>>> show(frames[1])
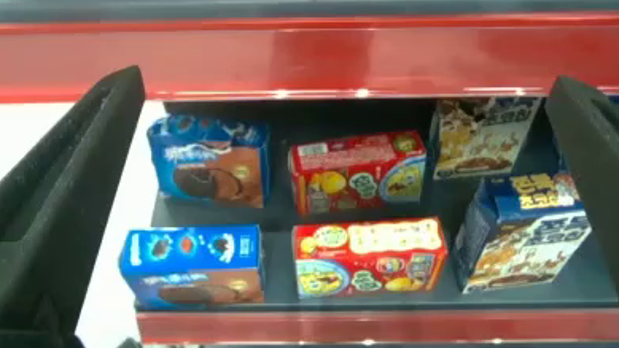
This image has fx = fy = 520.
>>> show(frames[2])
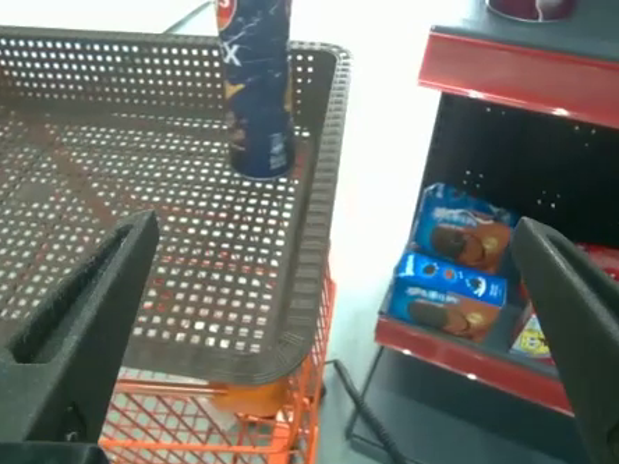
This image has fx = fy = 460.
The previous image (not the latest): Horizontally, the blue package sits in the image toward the left.
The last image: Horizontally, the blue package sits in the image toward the right.
